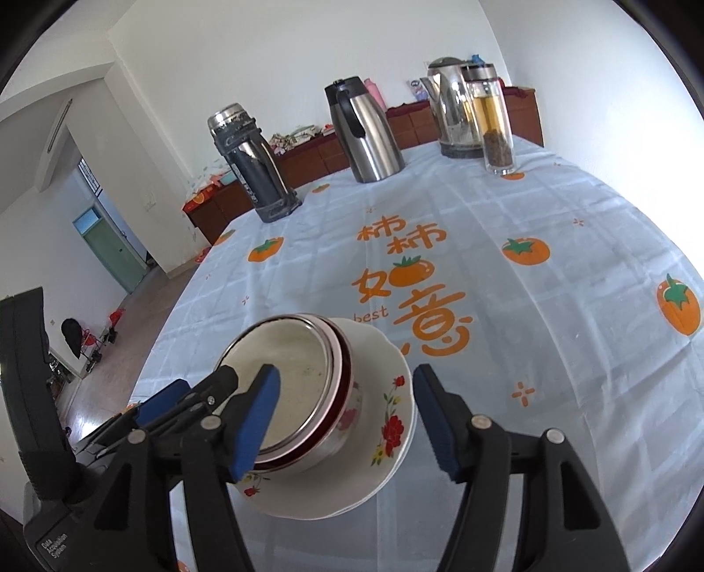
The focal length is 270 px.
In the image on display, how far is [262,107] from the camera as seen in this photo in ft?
6.74

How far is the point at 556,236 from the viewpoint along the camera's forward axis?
254 mm

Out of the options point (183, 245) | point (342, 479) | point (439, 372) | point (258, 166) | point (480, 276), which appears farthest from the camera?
point (183, 245)

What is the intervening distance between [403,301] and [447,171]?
0.36m

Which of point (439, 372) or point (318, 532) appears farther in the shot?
point (439, 372)

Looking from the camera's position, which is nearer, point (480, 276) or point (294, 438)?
point (294, 438)

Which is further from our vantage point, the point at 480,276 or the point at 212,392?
the point at 480,276

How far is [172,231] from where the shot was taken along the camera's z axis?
3085 millimetres

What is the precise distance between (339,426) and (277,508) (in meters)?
0.08

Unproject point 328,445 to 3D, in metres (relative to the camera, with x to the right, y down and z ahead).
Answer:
(-0.009, 0.084, 0.141)

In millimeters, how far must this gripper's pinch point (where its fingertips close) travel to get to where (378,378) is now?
78

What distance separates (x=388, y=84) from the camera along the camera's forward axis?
183.9 centimetres

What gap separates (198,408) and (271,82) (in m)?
2.84

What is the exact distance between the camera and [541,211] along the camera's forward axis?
0.967 feet

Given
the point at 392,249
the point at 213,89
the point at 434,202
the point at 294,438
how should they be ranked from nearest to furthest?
the point at 294,438 → the point at 392,249 → the point at 434,202 → the point at 213,89

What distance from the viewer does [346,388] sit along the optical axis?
15.0 centimetres

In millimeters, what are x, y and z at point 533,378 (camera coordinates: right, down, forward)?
(152, 62, 171)

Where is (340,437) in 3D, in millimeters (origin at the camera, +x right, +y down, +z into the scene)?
(-2, 85, 153)

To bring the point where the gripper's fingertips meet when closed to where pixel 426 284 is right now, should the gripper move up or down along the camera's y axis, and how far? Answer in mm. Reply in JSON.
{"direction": "up", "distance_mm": 55}

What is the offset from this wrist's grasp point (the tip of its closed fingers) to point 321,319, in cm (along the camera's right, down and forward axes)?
(-1.8, -2.4, 6.3)

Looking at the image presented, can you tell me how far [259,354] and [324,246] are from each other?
27.7 cm

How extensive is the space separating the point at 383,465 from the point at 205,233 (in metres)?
3.10

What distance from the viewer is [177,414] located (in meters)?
0.10

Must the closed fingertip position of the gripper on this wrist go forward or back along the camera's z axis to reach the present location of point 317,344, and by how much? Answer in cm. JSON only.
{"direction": "forward", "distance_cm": 6.4}

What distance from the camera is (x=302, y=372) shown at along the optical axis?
22.2cm

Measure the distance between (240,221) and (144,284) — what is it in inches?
202.47

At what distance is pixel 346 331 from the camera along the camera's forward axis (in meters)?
0.24
